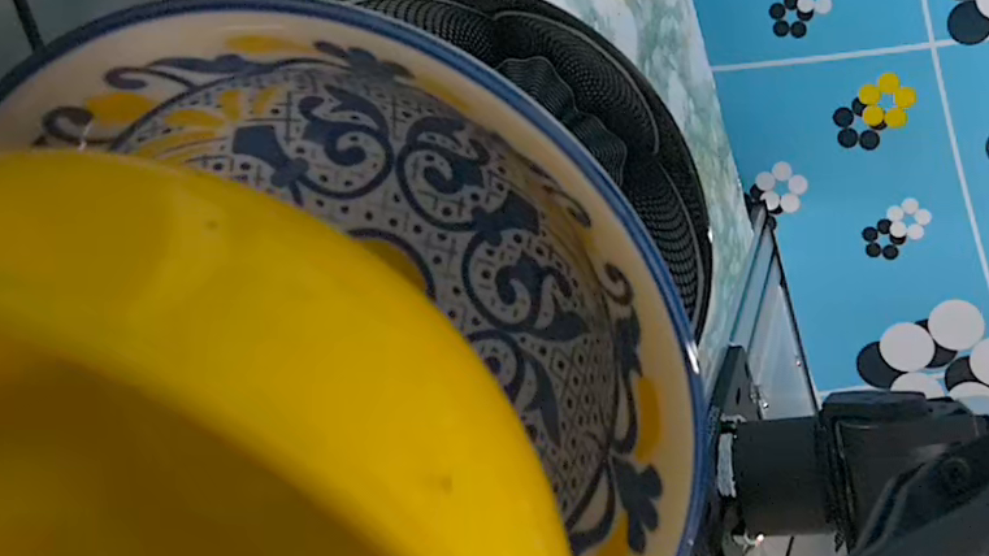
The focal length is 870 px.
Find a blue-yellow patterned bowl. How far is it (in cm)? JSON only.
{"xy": [222, 95], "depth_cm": 14.3}
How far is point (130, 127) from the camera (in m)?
0.141
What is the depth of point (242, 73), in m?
0.136
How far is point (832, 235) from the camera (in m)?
0.784
